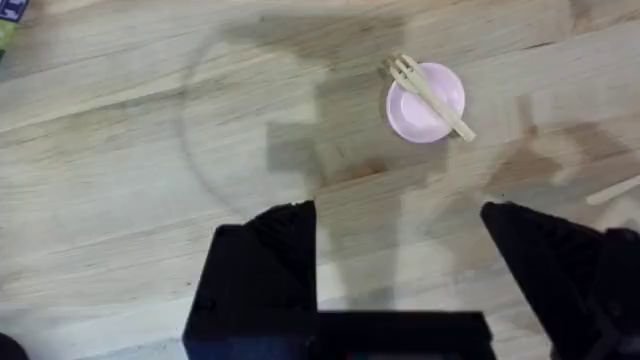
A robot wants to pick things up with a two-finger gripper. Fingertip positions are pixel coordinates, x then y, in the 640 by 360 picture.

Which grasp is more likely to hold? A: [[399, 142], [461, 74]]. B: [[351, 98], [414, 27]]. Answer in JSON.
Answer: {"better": "A", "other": "slips"}

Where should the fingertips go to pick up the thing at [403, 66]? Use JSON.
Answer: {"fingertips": [[419, 147], [434, 57]]}

